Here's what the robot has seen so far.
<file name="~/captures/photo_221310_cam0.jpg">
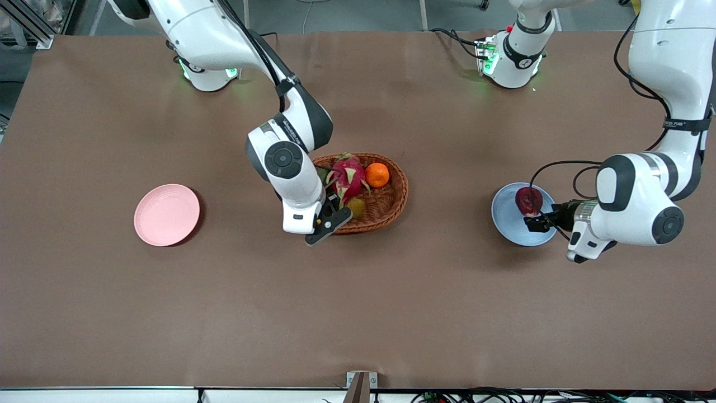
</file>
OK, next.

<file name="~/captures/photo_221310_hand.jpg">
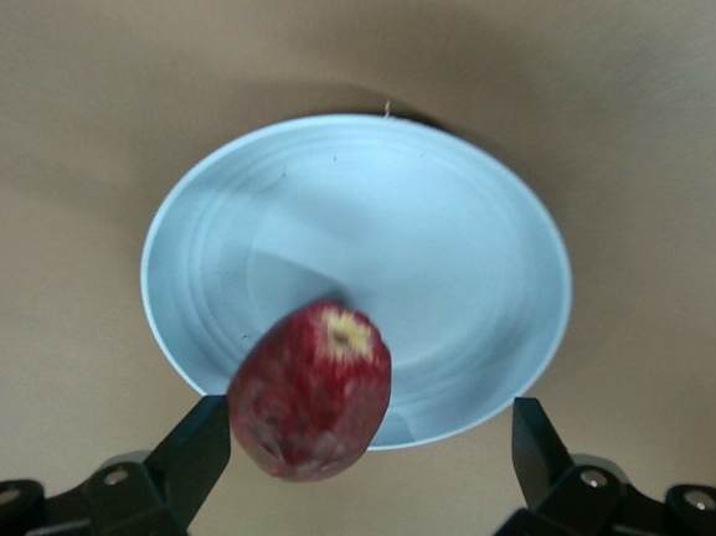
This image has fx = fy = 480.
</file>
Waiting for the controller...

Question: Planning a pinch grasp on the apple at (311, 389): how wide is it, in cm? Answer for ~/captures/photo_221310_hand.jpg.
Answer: Measured across, the apple at (311, 389) comes to 7.4 cm.

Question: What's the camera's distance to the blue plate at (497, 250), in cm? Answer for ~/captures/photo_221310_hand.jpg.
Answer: Measured from the camera, the blue plate at (497, 250) is 23.8 cm away.

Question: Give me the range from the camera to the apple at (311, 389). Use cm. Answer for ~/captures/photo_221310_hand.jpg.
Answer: The camera sees the apple at (311, 389) at a depth of 19.3 cm.

